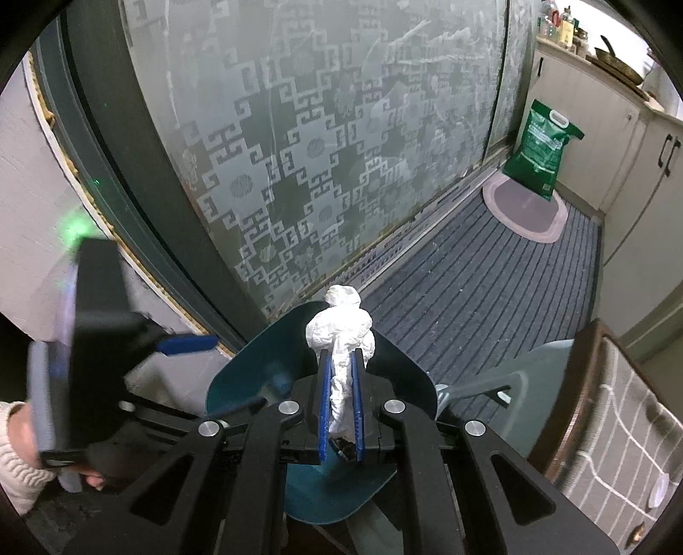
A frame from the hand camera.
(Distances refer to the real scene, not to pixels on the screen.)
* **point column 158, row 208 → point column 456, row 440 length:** 27.9cm
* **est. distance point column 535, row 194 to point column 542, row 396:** 117.9cm
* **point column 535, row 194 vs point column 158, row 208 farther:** Point column 535, row 194
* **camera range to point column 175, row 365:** 29.0cm
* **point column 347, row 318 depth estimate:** 13.4cm
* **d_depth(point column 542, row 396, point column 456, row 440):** 6.8cm
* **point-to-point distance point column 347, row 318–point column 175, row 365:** 28.8cm
